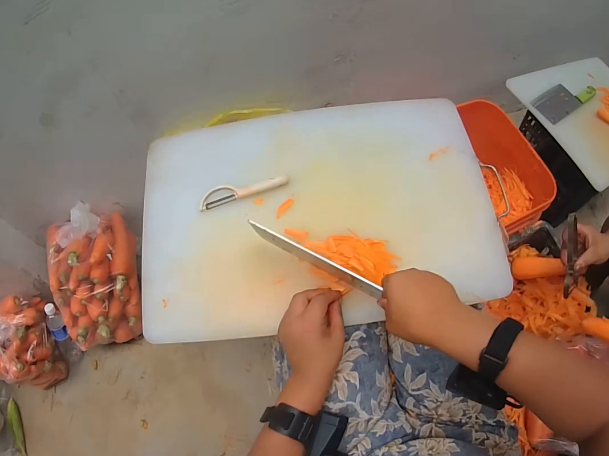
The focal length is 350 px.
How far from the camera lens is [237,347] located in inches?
33.92

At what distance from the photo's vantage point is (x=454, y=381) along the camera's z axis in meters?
0.314

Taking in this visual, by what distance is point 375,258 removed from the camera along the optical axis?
46.5 cm

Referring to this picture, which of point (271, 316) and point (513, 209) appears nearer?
point (271, 316)

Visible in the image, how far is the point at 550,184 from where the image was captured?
62.0 centimetres

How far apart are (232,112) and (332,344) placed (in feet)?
1.871

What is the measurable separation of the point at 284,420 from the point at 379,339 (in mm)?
178

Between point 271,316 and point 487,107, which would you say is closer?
point 271,316

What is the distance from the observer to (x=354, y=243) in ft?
1.559

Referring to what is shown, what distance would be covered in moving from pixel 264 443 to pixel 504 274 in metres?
0.404

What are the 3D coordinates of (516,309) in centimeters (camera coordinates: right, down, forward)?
(44.2, 16.1, 61.9)

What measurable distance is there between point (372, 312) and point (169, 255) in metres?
0.306

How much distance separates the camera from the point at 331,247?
0.482 metres

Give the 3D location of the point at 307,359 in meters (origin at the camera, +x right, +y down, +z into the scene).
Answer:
(0.005, 0.153, 0.389)

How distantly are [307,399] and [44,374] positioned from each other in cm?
80.3

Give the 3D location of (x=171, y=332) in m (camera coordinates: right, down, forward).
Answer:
(-0.190, 0.149, 0.462)

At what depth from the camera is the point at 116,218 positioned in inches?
32.56

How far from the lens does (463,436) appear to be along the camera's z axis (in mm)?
366

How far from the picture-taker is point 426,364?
1.441ft

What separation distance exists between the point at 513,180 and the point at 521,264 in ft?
0.723
